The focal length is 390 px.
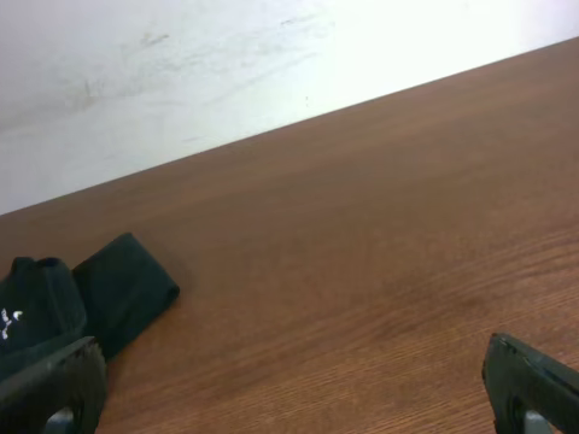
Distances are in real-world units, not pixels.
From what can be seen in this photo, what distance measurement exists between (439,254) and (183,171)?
399 mm

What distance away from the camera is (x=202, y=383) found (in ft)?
0.953

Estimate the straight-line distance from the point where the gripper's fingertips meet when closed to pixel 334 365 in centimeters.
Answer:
19.6

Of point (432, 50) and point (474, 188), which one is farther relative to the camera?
point (432, 50)

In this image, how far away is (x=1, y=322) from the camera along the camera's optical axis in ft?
1.146

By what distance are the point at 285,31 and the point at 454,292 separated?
44.2cm

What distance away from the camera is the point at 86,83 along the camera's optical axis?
1.809 ft

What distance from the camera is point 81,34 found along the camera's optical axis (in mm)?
519

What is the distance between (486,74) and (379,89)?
0.170 meters

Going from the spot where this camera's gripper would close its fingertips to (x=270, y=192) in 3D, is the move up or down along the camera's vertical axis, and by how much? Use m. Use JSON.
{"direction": "up", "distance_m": 0.064}

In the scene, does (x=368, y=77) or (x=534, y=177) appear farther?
(x=368, y=77)

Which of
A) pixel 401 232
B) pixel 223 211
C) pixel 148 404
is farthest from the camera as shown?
pixel 223 211

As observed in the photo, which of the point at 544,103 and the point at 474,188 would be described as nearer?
the point at 474,188

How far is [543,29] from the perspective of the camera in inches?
24.93

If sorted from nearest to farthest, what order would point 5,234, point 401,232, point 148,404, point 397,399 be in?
point 397,399 → point 148,404 → point 401,232 → point 5,234

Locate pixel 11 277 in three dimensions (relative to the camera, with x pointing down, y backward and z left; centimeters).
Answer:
(5.9, -38.1, 26.8)

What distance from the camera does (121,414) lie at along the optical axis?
0.287 m

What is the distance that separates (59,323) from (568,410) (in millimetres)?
364

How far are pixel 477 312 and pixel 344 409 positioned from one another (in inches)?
4.68

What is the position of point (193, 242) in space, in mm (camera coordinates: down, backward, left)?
(29, -439, 106)

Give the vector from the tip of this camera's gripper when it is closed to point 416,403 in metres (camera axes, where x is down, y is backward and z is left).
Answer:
(0.082, -0.146, -0.078)

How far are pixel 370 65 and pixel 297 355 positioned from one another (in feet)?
1.591

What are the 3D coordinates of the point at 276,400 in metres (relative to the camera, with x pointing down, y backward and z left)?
(0.125, -0.265, 0.008)

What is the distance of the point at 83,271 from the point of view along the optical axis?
1.288ft

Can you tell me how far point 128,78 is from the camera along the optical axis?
21.98 inches

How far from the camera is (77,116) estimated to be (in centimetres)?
57.1

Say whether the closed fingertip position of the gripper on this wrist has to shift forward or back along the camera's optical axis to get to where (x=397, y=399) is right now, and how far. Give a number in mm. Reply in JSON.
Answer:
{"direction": "forward", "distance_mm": 151}
